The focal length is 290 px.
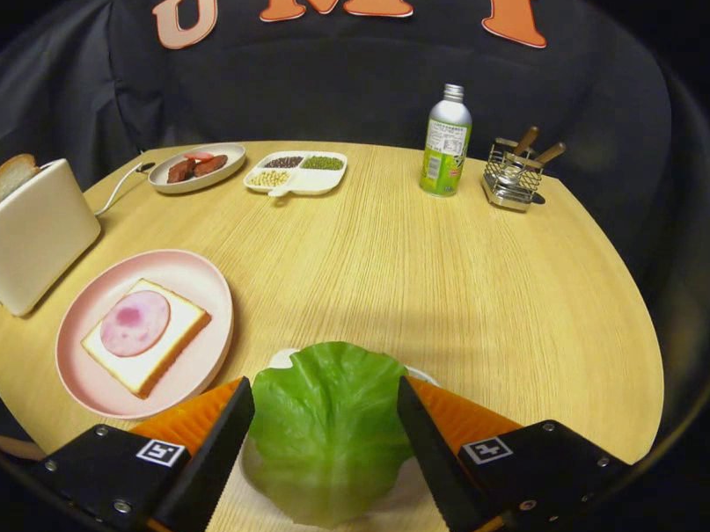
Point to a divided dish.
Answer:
(296, 174)

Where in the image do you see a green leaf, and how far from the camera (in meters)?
(327, 431), 0.131 meters

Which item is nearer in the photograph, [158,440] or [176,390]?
[158,440]

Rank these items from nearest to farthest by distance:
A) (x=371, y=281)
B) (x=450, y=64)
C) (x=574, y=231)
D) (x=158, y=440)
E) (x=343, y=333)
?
(x=158, y=440) → (x=343, y=333) → (x=371, y=281) → (x=574, y=231) → (x=450, y=64)

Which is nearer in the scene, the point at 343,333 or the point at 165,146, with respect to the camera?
the point at 343,333

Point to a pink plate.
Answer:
(91, 379)

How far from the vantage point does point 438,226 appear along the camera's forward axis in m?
0.35

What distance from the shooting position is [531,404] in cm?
18.4

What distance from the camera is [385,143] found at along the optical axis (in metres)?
0.66

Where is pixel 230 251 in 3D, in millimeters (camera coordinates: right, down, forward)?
(-148, -21, 320)

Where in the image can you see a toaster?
[29, 235]

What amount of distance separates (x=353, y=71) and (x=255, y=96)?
0.29 m

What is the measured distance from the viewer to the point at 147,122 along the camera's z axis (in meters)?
0.75

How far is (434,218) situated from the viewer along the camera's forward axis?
0.37 metres

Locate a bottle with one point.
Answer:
[446, 142]

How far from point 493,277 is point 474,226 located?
10.0cm

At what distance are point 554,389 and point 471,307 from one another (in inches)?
5.12

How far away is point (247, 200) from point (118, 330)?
0.939ft

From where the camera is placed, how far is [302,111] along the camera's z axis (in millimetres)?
639

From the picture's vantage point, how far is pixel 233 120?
0.71 metres

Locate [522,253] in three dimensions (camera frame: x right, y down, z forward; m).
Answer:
(0.210, -0.018, 0.320)

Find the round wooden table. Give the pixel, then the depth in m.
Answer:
(460, 291), 0.278 m

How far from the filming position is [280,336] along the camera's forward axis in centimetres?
23.8
